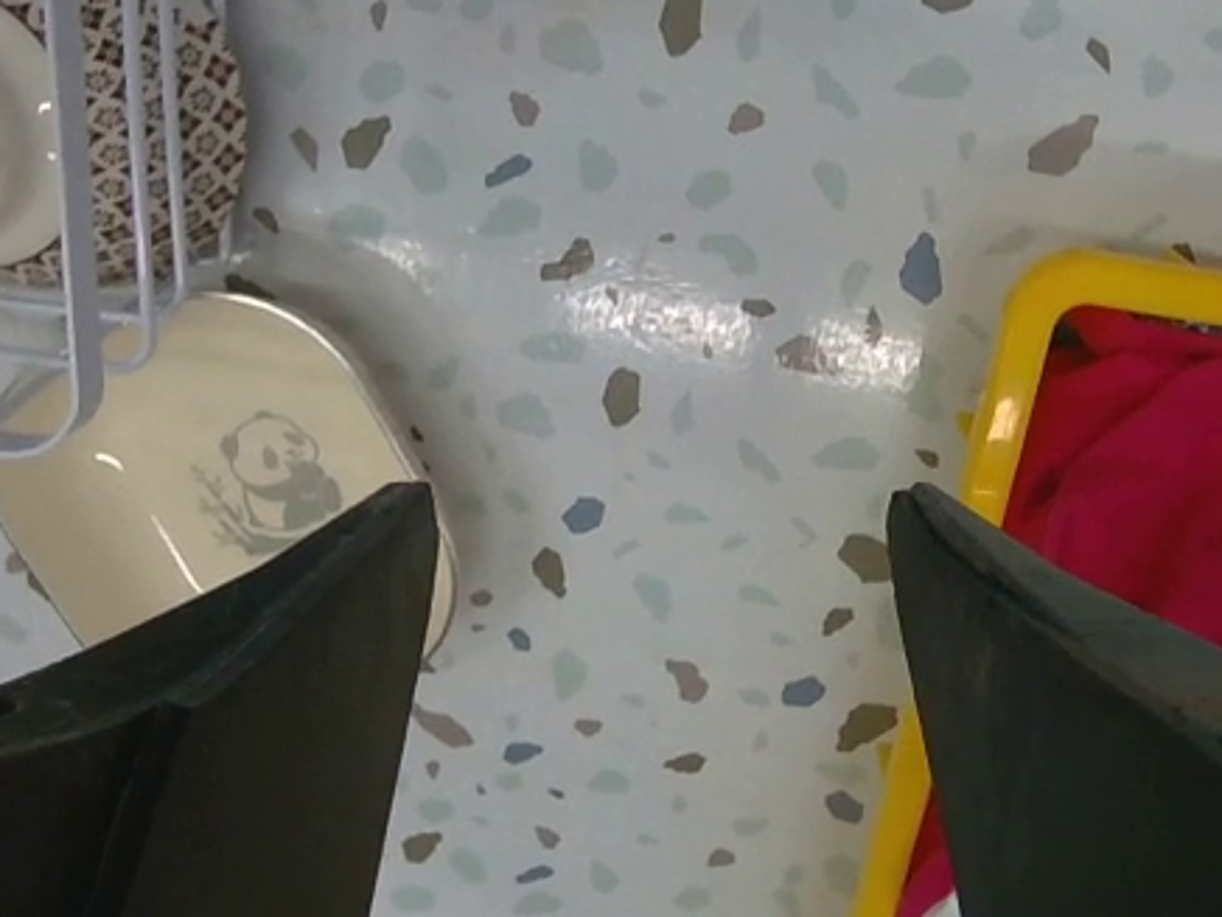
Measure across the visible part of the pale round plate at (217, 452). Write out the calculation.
True span ≈ 12.8 cm
Edges: (19, 548), (348, 362)
Span in the image = √((348 - 19)² + (548 - 362)²) = 378 px
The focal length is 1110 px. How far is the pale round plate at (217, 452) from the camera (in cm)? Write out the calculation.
Distance from the camera = focal length × true span / span in the image = 1110 × 12.8 / 378 = 37.6 cm
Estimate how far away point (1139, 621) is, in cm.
9.4
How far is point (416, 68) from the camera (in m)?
0.334
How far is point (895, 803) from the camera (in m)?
0.327
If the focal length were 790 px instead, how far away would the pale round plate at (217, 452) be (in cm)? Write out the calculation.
Distance from the camera = focal length × true span / span in the image = 790 × 12.8 / 378 = 26.8 cm
